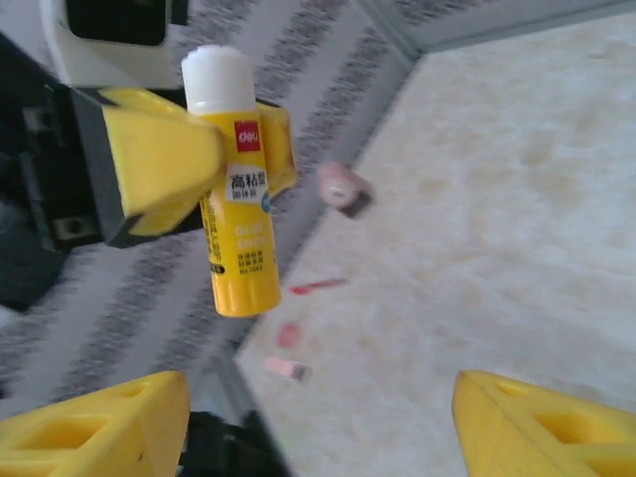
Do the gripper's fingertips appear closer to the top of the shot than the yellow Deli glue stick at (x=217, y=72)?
No.

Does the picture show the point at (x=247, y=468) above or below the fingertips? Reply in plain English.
The point at (x=247, y=468) appears below the fingertips in the picture.

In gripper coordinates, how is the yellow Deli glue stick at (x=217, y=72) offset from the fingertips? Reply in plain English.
For the tool tip to get to the yellow Deli glue stick, move it 32 millimetres left, 67 millimetres up and 66 millimetres forward.

